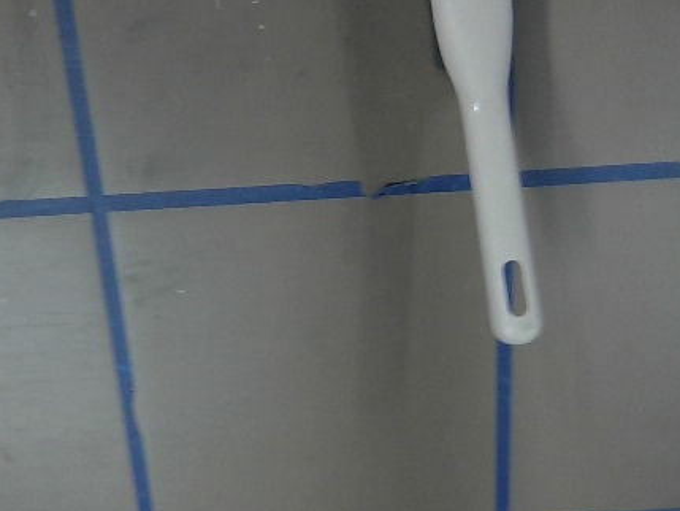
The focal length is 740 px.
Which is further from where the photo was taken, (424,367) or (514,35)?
(424,367)

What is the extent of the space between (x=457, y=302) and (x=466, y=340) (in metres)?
0.03

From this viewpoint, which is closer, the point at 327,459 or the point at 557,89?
the point at 557,89

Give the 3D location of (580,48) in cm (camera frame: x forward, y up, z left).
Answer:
(41.4, 11.5, -13.5)

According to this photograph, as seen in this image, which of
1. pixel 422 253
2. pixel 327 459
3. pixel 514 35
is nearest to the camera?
pixel 514 35

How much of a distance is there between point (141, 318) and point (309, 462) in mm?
143

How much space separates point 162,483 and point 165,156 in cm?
21.4

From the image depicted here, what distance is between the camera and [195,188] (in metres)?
0.43

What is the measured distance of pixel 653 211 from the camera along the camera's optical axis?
0.44m

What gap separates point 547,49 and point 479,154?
9.3 cm

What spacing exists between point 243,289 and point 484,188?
16.2 cm

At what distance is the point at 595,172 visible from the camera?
0.43 metres

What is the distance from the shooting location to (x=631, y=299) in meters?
0.46

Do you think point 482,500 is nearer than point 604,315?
No

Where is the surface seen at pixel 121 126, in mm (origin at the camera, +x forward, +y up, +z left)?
(419, 73, 123)

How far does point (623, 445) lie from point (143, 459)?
31.5 cm

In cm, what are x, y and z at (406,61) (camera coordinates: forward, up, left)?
(41.4, 10.8, -3.7)

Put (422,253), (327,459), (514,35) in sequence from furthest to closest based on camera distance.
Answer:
(327,459) → (422,253) → (514,35)

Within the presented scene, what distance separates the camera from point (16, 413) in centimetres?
46.3

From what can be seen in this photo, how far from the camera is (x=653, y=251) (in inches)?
17.67

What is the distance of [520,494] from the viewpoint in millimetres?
491

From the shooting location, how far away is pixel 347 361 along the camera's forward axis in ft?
1.51

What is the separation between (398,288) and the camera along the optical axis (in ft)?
1.48
